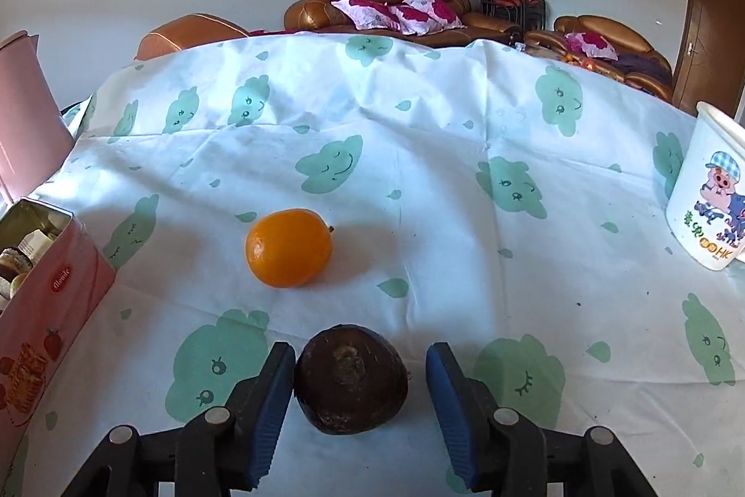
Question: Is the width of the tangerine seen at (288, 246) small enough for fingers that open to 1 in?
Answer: nope

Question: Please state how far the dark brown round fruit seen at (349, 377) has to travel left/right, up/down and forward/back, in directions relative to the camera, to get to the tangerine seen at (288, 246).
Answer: left: 1.1 in, then up: 1.8 in, then forward: 1.5 in

